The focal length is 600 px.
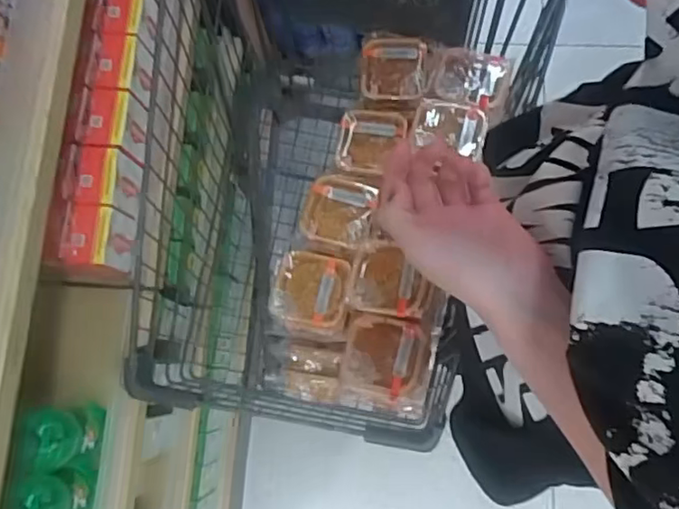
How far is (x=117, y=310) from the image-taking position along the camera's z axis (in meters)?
0.825

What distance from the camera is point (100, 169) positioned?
673 millimetres

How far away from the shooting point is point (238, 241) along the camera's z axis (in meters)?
0.978

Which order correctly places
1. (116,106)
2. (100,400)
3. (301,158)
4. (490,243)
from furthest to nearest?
(301,158), (100,400), (116,106), (490,243)

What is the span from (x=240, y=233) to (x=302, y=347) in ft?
0.792

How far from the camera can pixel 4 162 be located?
1.717ft

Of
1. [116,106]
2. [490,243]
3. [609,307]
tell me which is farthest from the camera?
[116,106]

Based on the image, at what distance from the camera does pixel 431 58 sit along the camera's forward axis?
0.855m

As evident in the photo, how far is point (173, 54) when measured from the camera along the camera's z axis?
2.364 ft

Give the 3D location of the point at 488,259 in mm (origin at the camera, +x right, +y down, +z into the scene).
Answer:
(87, 3, 344)

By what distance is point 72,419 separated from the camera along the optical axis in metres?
0.651

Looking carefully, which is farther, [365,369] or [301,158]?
[301,158]

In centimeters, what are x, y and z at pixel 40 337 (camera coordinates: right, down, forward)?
(-36.4, 10.2, 76.6)

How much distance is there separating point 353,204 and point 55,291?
1.283 ft

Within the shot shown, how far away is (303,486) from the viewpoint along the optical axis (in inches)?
54.01

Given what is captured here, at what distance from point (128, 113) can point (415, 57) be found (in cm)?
39.7

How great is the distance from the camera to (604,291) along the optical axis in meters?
0.266

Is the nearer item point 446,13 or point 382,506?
point 446,13

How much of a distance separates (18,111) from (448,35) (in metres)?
0.570

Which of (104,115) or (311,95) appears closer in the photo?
(104,115)

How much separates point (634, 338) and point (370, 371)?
512 millimetres

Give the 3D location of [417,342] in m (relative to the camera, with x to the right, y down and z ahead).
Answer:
(0.098, 0.110, 0.745)

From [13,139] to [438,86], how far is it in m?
0.510
